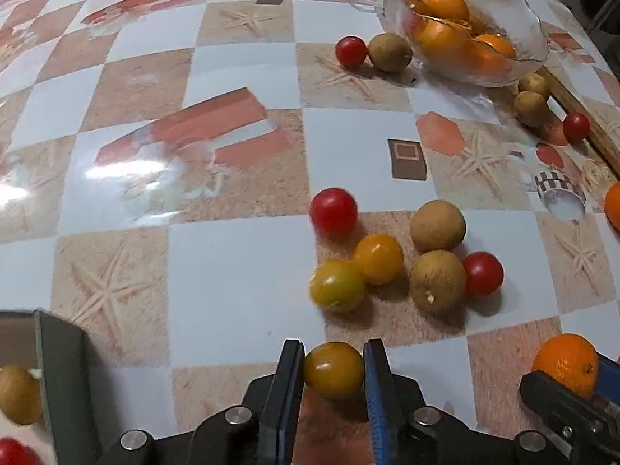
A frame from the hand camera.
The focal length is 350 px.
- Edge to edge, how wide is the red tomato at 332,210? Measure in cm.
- 2.0 cm
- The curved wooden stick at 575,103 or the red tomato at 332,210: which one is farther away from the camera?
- the curved wooden stick
